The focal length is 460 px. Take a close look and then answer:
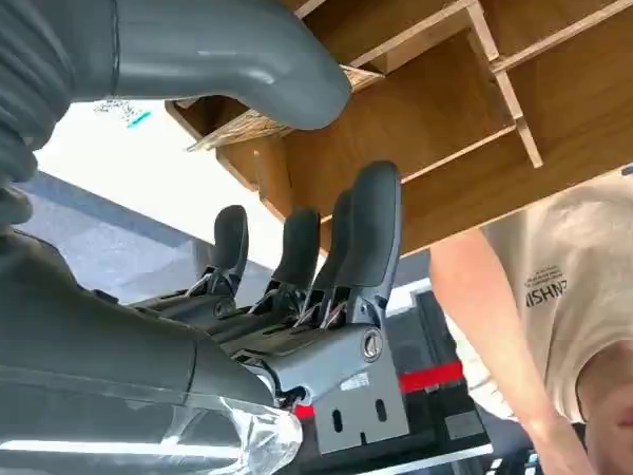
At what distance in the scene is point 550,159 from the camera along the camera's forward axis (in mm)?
179

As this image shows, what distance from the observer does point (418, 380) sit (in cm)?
121.5

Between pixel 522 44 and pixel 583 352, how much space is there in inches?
24.16

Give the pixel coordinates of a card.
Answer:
[261, 119]

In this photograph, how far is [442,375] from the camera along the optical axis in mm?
1220

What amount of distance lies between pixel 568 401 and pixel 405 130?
0.617m

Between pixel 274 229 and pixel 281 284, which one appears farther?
pixel 274 229

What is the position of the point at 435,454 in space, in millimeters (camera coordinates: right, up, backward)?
(235, -428, -881)

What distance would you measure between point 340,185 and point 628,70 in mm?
121

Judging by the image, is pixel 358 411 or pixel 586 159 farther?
pixel 358 411

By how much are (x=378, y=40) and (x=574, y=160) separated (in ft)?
0.308

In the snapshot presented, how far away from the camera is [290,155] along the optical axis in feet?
0.685

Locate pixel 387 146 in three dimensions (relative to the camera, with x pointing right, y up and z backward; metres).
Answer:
(0.029, 0.037, -0.185)

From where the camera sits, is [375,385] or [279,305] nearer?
[279,305]

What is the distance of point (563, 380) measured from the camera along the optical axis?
2.068 ft

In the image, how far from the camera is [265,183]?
19.4 centimetres

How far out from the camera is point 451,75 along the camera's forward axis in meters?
0.177

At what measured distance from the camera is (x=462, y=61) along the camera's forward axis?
176mm
